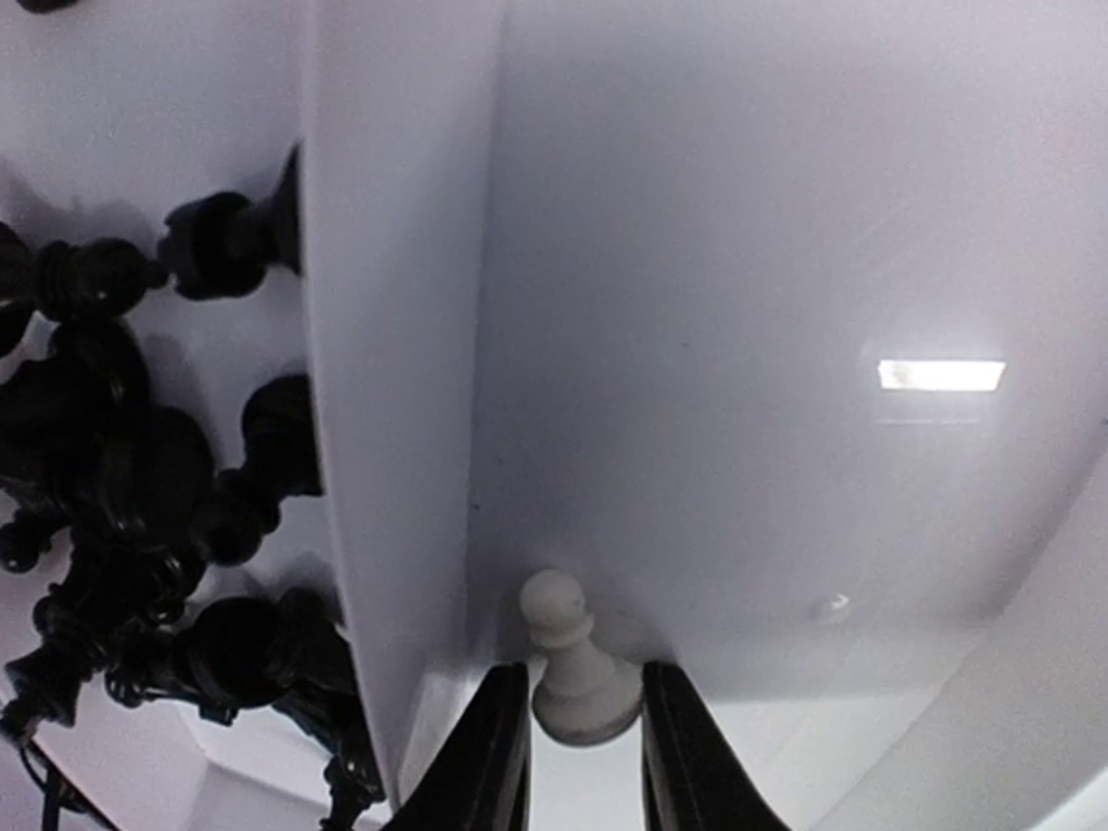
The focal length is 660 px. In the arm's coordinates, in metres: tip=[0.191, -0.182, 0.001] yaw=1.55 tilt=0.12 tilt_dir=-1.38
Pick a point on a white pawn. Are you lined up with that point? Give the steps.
White pawn: pixel (587, 695)
Spot straight below the gripper: (587, 692)
Error right in the image ≈ 0.001 m
Error up in the image ≈ 0.010 m
Image right, in the arm's axes = (cos(yaw), sin(yaw)) = (cos(1.55), sin(1.55)) = (0.021, 1.000)
Image up, in the arm's axes = (-sin(yaw), cos(yaw)) = (-1.000, 0.021)
Move = error right · image right + error up · image up = 0.001 · (0.021, 1.000) + 0.010 · (-1.000, 0.021) = (-0.010, 0.001) m
Goal = tip + move = (0.191, -0.182) + (-0.010, 0.001) = (0.181, -0.181) m
Distance to move = √((-0.010)² + 0.001²) = 0.010 m
Lined up (within 0.02 m)? 0.010 < 0.02, so yes
